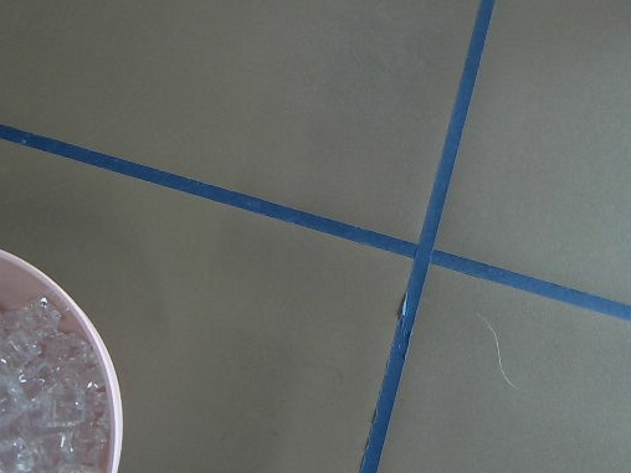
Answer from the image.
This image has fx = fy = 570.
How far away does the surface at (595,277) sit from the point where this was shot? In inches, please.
Looks like 15.6 inches.
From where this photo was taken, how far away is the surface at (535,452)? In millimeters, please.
Its depth is about 373 millimeters.
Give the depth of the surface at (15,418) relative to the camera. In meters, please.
Approximately 0.316 meters.
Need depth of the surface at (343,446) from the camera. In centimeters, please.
I'd say 36.8 centimeters.
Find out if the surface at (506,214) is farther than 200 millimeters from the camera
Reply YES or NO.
YES
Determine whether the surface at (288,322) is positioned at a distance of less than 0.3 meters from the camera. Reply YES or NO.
NO
